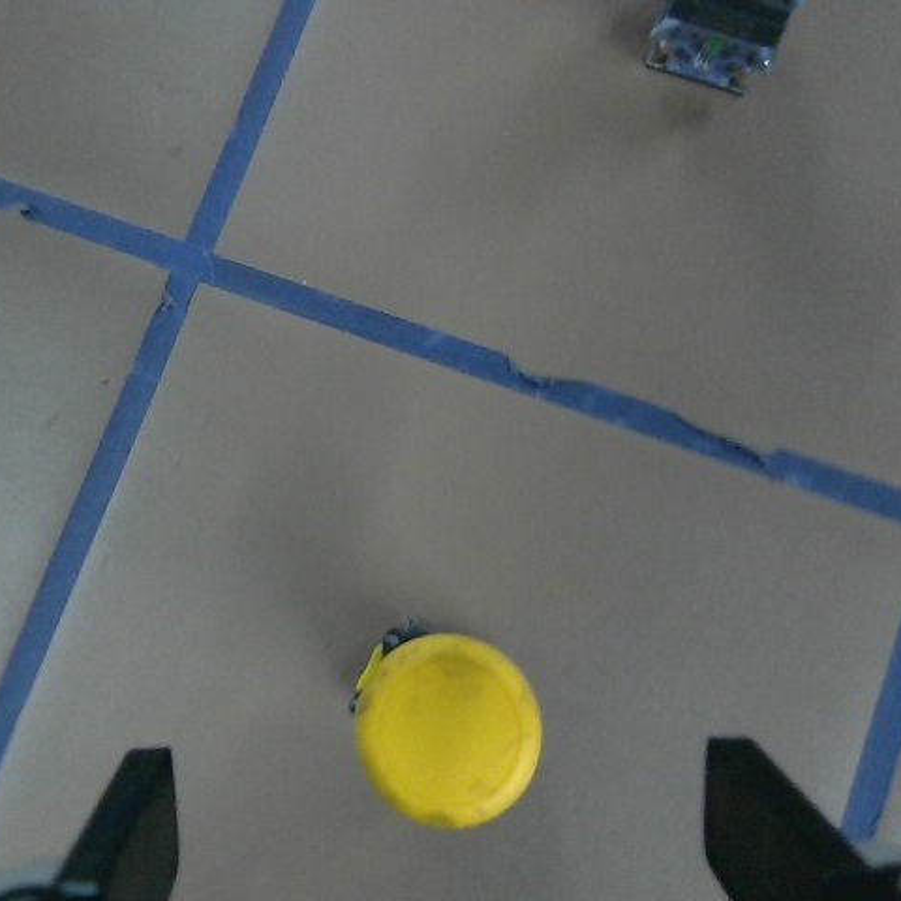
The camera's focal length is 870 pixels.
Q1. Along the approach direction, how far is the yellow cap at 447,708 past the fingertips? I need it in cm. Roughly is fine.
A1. 5

